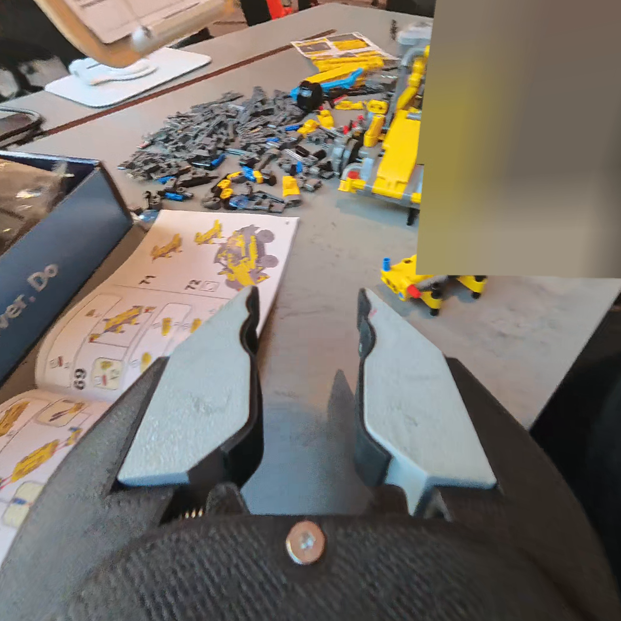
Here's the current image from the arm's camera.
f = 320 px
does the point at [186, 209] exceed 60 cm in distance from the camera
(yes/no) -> No
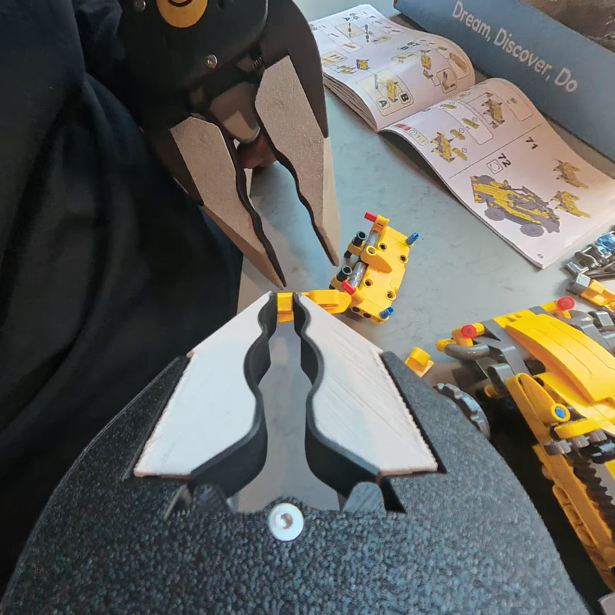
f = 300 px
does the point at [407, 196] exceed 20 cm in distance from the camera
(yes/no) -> Yes
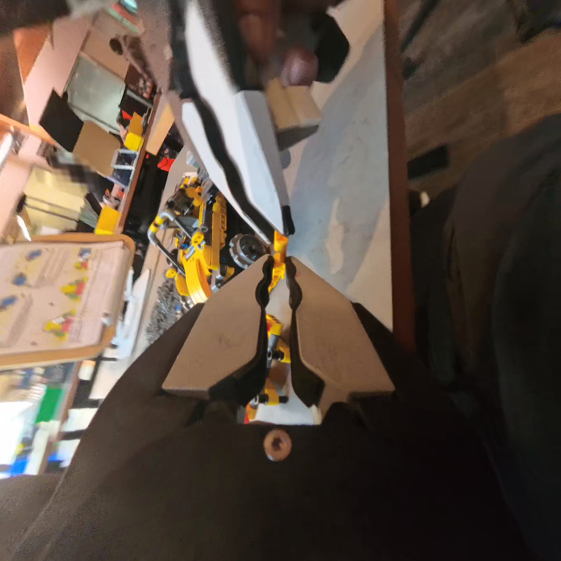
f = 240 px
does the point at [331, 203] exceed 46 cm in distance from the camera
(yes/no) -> No
